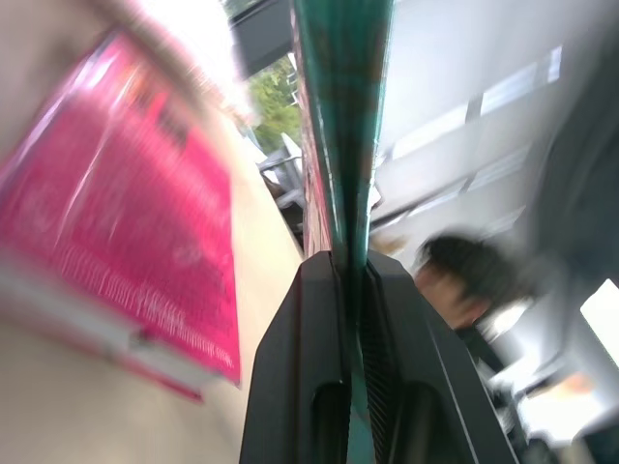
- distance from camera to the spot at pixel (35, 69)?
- 7.6in
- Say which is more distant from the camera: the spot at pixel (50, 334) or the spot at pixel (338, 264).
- the spot at pixel (50, 334)
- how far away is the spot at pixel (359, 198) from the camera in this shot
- 2.6in
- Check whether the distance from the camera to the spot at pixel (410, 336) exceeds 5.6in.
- no
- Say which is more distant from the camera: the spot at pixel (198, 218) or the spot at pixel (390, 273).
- the spot at pixel (198, 218)
